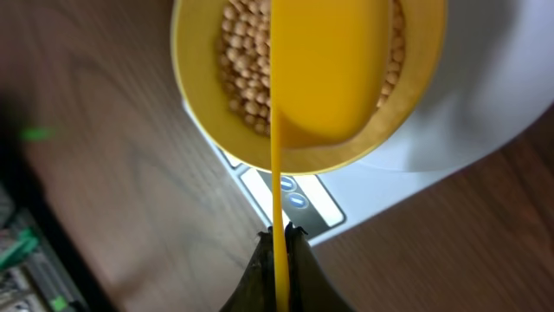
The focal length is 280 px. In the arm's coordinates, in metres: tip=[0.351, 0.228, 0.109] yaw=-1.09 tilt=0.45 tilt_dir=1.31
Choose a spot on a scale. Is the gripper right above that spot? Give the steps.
Scale: at (489, 94)
Spot straight below the gripper: (324, 190)
Offset right in the image ≈ 0.081 m
Offset up in the image ≈ 0.059 m
Image right, in the arm's axes = (cos(yaw), sin(yaw)) = (cos(-1.09), sin(-1.09)) = (0.462, -0.887)
Image up, in the arm's axes = (-sin(yaw), cos(yaw)) = (0.887, 0.462)
Move = offset right * image right + offset up * image up = 0.081 * (0.462, -0.887) + 0.059 * (0.887, 0.462) = (0.090, -0.045) m
Goal = tip + move = (0.351, 0.228) + (0.090, -0.045) = (0.441, 0.183) m
Length of the move = sqrt(0.090^2 + (-0.045)^2) = 0.101 m
Lined up (within 0.02 m)? 0.101 >= 0.02, so no
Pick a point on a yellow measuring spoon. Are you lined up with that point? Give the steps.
Yellow measuring spoon: at (330, 33)
Spot straight below the gripper: (324, 190)
Offset right in the image ≈ 0.014 m
Offset up in the image ≈ 0.075 m
Image right, in the arm's axes = (cos(yaw), sin(yaw)) = (cos(-1.09), sin(-1.09)) = (0.462, -0.887)
Image up, in the arm's axes = (-sin(yaw), cos(yaw)) = (0.887, 0.462)
Move = offset right * image right + offset up * image up = 0.014 * (0.462, -0.887) + 0.075 * (0.887, 0.462) = (0.073, 0.022) m
Goal = tip + move = (0.351, 0.228) + (0.073, 0.022) = (0.424, 0.250) m
Length of the move = sqrt(0.073^2 + 0.022^2) = 0.076 m
Lined up (within 0.02 m)? 0.076 >= 0.02, so no
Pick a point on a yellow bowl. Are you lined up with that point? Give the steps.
Yellow bowl: at (196, 13)
Spot straight below the gripper: (324, 190)
Offset right in the image ≈ -0.060 m
Offset up in the image ≈ 0.100 m
Image right, in the arm's axes = (cos(yaw), sin(yaw)) = (cos(-1.09), sin(-1.09)) = (0.462, -0.887)
Image up, in the arm's axes = (-sin(yaw), cos(yaw)) = (0.887, 0.462)
Move = offset right * image right + offset up * image up = -0.060 * (0.462, -0.887) + 0.100 * (0.887, 0.462) = (0.061, 0.099) m
Goal = tip + move = (0.351, 0.228) + (0.061, 0.099) = (0.412, 0.327) m
Length of the move = sqrt(0.061^2 + 0.099^2) = 0.116 m
Lined up (within 0.02 m)? 0.116 >= 0.02, so no
